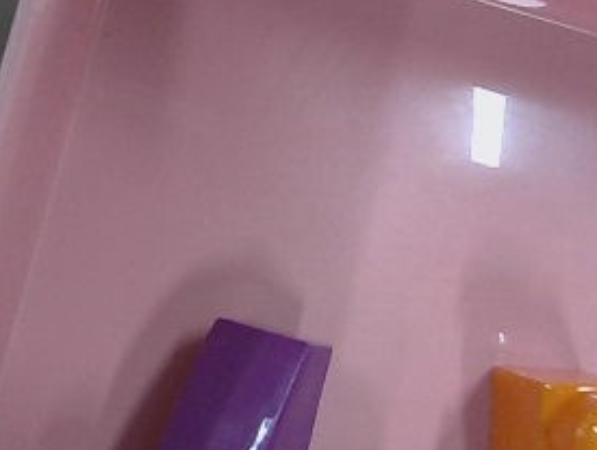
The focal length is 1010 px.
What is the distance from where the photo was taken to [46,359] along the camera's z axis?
305 mm

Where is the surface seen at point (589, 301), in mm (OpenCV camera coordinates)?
(96, 25, 340)

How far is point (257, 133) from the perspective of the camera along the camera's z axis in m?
0.320

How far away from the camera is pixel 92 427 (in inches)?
12.05

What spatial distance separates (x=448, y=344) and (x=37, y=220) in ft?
0.445

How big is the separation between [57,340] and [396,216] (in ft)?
0.373

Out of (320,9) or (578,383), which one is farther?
(320,9)

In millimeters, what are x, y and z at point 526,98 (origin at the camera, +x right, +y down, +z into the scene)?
(76, -42, 339)

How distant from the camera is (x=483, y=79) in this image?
0.337 m

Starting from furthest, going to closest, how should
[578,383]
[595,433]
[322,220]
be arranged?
[322,220], [578,383], [595,433]

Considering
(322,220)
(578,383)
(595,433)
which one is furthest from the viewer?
(322,220)

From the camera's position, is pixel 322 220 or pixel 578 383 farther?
pixel 322 220

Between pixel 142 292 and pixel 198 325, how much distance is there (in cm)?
2.0

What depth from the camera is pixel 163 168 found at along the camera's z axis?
0.314 meters

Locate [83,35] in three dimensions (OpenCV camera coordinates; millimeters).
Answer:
(-64, -56, 298)

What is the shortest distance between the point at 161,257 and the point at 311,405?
0.064 metres

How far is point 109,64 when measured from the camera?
0.313 m

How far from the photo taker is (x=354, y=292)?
32.5cm

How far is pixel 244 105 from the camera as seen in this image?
1.051ft

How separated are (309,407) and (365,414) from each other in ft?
0.102

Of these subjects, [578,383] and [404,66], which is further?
[404,66]

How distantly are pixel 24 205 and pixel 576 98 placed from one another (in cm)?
18.7

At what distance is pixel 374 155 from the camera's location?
0.328 metres
